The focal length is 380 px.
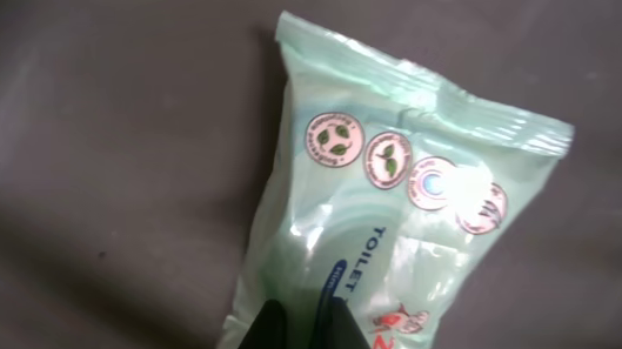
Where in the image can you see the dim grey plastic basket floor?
(95,148)

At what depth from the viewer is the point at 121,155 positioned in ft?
0.41

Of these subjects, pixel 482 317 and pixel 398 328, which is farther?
pixel 482 317

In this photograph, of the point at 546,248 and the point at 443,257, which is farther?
the point at 546,248

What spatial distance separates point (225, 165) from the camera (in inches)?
4.94

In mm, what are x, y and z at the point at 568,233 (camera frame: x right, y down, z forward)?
(87, 20, 131)

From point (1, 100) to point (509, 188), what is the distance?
15.8 centimetres

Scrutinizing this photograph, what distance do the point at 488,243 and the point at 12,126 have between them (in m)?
0.15

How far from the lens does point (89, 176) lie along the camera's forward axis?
124mm

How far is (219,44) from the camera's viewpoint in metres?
0.12

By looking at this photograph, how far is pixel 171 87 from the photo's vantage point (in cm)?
12.2

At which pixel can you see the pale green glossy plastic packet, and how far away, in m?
(389,195), 0.105 m

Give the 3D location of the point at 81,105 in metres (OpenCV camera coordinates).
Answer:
(-0.074, -0.023, 0.121)

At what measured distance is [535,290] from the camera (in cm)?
13.3

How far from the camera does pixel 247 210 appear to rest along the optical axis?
127 mm

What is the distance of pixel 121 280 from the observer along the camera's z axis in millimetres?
127

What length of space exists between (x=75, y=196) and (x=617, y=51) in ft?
0.60

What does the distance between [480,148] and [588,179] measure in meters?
0.05
